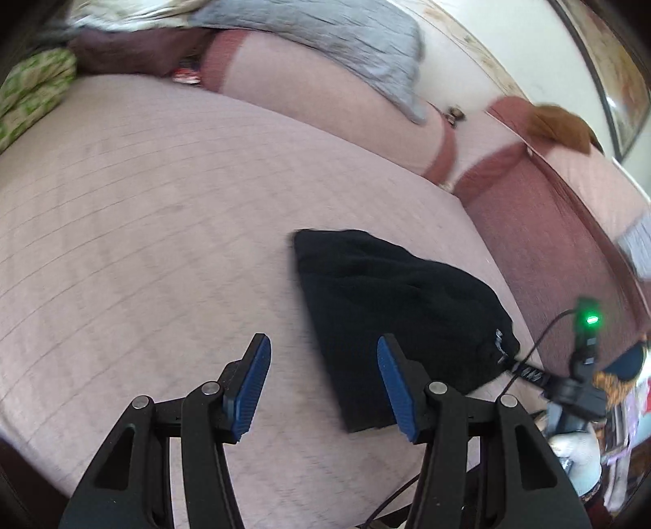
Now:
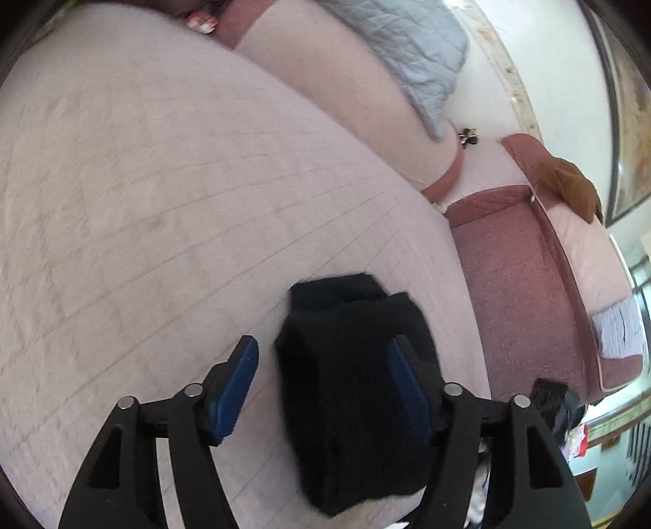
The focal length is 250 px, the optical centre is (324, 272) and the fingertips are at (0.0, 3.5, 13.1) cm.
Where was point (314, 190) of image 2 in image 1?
[306, 178]
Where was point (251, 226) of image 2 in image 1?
[253, 204]
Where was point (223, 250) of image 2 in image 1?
[232, 220]
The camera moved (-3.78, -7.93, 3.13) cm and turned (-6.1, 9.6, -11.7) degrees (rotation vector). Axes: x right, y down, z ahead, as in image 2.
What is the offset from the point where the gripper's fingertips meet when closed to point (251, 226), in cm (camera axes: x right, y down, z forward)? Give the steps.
Same point in image 1: (253, 204)
Lens distortion: small
Corrected for the turn = (253, 204) rotated by (6.1, -9.6, 11.7) degrees = (222, 150)
Disparity in y = 150 - 226 = -76 px
Pixels from centre = 150 - 272 = -122 px
Depth = (focal length * move down - pixels from centre * move ahead) / disparity = (250 * (-7.93) - (-122) * 3.13) / (-76) = (-1982.5 - (-381.86)) / (-76) = -1600.64 / (-76) = 21.1 cm
Right of the camera: about -6.5 cm
Down from the camera: about -4.1 cm
Offset = (right, down, depth) - fingertips = (-6.5, -4.1, 21.1) - (0.0, 3.5, 13.1) = (-6.5, -7.6, 8.0) cm
Is that point where the fingertips would close? no
